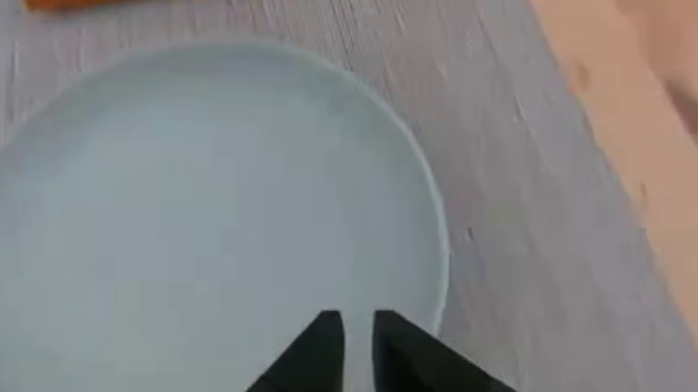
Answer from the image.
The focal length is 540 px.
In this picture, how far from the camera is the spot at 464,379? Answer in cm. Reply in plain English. Depth: 7.4 cm.
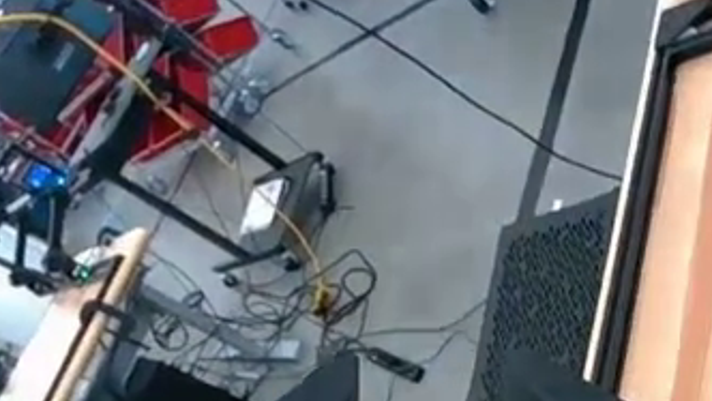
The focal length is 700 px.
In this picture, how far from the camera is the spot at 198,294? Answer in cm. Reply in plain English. Depth: 316.9 cm.
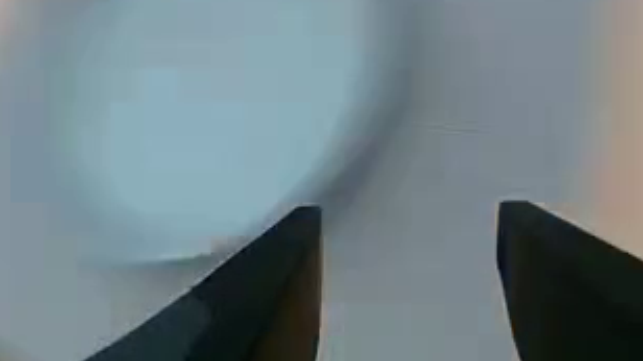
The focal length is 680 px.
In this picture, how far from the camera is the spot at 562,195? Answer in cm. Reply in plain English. Depth: 27.5 cm.
